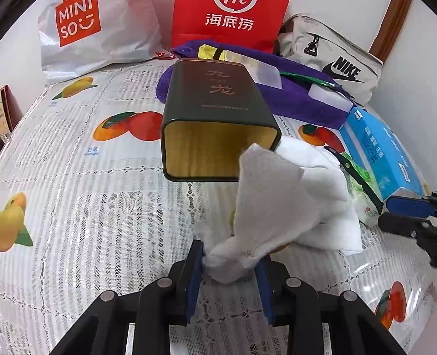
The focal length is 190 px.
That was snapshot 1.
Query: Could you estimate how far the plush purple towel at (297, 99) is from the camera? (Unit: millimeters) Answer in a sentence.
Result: The range from the camera to the plush purple towel at (297, 99) is 227 mm.
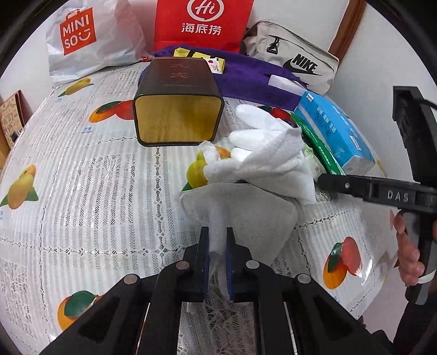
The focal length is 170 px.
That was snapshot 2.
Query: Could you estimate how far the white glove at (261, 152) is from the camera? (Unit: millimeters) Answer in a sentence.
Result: Seen from the camera, the white glove at (261, 152) lies at a depth of 122 mm.
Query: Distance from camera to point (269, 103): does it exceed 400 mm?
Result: no
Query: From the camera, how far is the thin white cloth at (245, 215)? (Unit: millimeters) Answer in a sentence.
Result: In this image, the depth of the thin white cloth at (245, 215) is roughly 131 mm.
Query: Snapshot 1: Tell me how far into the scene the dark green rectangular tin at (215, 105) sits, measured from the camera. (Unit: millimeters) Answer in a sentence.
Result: The estimated depth of the dark green rectangular tin at (215, 105) from the camera is 120 mm.
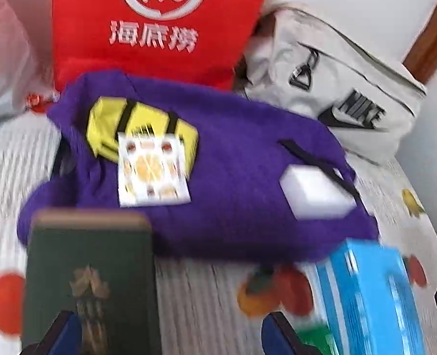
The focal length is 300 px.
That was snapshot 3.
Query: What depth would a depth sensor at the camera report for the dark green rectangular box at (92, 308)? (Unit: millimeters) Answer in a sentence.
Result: The image puts the dark green rectangular box at (92, 308) at a depth of 134 mm.
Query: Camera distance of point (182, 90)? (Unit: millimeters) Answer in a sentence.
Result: Point (182, 90) lies at roughly 350 mm from the camera.
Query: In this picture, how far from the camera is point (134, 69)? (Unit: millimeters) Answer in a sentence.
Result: In camera coordinates, point (134, 69) has a depth of 332 mm.
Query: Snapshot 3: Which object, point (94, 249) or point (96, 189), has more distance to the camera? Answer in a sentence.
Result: Between point (94, 249) and point (96, 189), the greater distance from the camera belongs to point (96, 189).
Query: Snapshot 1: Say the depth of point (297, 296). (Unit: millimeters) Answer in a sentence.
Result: Relative to the camera, point (297, 296) sits at a depth of 61 mm.
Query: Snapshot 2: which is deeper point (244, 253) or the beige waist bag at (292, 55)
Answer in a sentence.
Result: Of point (244, 253) and the beige waist bag at (292, 55), the one with the larger depth is the beige waist bag at (292, 55).
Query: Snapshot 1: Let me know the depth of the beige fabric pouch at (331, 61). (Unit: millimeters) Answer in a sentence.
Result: As far as I can tell, the beige fabric pouch at (331, 61) is 351 mm from the camera.
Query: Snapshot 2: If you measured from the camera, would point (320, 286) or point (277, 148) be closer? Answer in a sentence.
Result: Measured from the camera, the closer of point (320, 286) and point (277, 148) is point (320, 286).
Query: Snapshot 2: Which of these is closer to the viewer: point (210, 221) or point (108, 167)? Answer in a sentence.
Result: Weighing point (210, 221) against point (108, 167) for camera distance, the nearer is point (210, 221).
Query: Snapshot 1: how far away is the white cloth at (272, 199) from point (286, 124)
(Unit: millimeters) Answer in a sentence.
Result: The real-world distance between point (286, 124) and the white cloth at (272, 199) is approximately 179 mm.
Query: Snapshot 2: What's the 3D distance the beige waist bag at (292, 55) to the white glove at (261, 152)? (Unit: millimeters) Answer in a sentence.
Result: Between the beige waist bag at (292, 55) and the white glove at (261, 152), the distance is 453 mm.
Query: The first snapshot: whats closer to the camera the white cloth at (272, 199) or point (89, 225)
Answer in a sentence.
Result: Comparing the white cloth at (272, 199) with point (89, 225), the nearer to the camera is the white cloth at (272, 199).
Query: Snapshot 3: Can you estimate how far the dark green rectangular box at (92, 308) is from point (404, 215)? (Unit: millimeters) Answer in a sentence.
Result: The actual distance between point (404, 215) and the dark green rectangular box at (92, 308) is close to 486 mm.
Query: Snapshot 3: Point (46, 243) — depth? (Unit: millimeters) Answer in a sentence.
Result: The distance from the camera to point (46, 243) is 148 mm.
